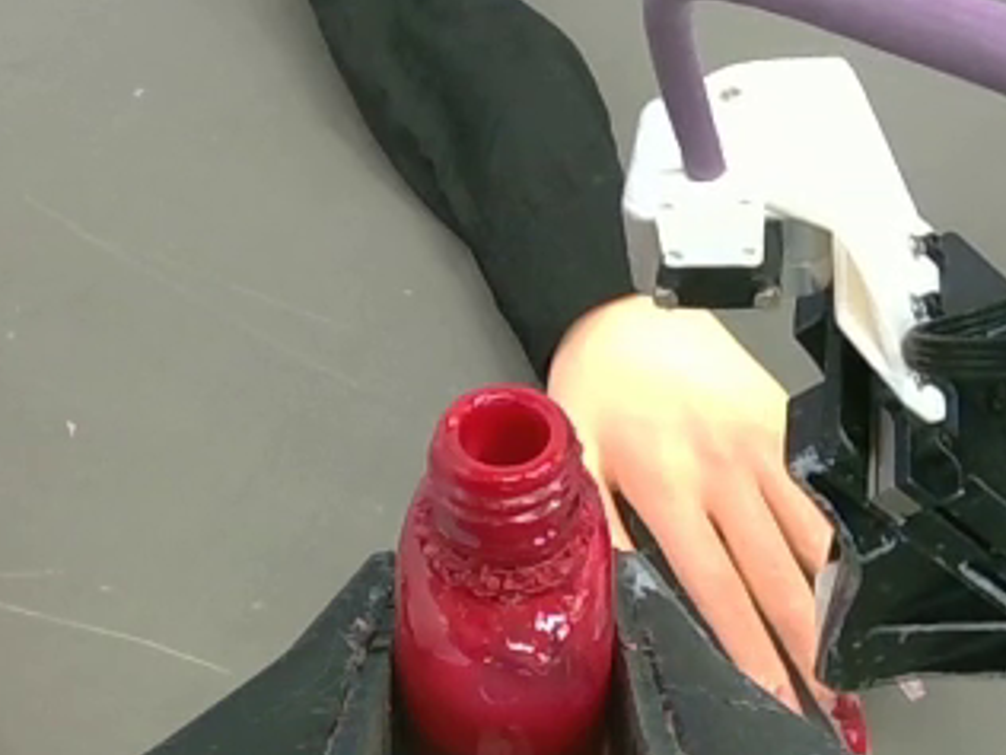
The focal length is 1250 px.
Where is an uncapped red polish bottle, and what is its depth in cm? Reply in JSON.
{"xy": [501, 517], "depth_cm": 9.6}
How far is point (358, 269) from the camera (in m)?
0.509
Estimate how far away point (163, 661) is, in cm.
41.0
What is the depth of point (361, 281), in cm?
50.6
